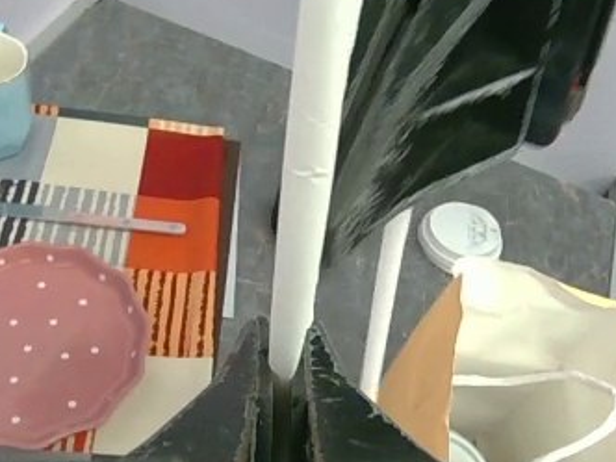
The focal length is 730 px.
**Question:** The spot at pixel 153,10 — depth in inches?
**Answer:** 39.1

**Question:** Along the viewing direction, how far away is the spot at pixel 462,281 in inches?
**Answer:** 17.2

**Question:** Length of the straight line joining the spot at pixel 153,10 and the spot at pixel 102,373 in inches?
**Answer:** 22.5

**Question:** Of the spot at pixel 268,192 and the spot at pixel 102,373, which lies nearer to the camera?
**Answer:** spot at pixel 102,373

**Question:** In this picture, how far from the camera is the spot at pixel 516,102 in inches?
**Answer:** 7.8

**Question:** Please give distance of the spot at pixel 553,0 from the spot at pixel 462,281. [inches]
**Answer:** 10.7

